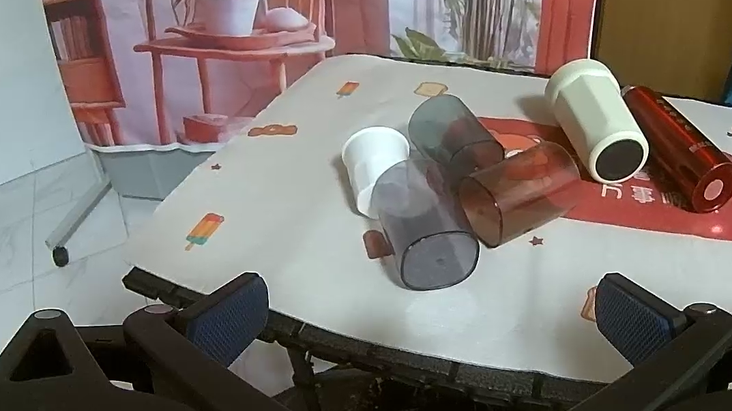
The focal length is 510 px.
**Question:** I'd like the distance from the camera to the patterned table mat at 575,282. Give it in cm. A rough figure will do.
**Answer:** About 38 centimeters

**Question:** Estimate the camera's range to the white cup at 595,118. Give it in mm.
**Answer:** About 479 millimeters

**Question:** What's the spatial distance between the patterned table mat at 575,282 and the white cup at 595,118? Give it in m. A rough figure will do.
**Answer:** About 0.17 meters

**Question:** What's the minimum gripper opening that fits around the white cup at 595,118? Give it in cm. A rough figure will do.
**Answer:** About 7 centimeters

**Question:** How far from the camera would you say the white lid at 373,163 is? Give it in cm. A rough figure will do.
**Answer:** About 43 centimeters

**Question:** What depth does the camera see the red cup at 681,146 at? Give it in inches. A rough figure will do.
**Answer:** About 18 inches

